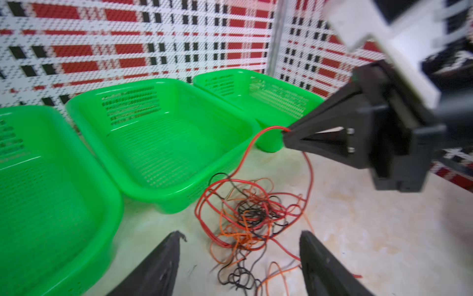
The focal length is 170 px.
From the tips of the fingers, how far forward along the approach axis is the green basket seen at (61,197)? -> 160 mm
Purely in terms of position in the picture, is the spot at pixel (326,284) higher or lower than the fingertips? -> lower
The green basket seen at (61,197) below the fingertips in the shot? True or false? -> false
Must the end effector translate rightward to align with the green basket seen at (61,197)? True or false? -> false
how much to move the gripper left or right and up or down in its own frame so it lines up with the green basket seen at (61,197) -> 302 mm left, 113 mm down
